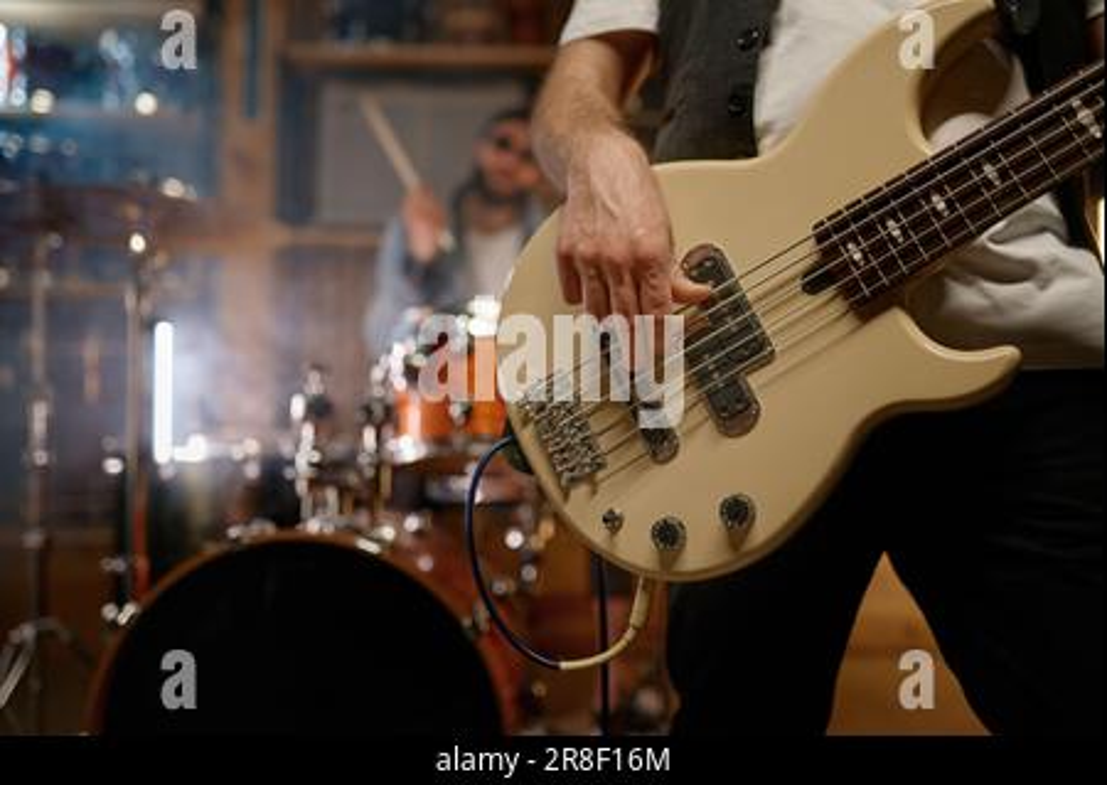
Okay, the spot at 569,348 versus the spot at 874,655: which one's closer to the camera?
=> Pretty sure it's the spot at 569,348.
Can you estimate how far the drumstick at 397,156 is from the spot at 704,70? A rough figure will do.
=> About 1.8 meters.
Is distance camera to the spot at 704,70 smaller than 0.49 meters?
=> No.
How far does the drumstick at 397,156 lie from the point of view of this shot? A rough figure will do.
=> It's about 3.0 meters away.
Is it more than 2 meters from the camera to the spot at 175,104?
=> Yes.
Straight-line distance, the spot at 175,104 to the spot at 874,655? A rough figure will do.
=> My estimate is 1.6 meters.
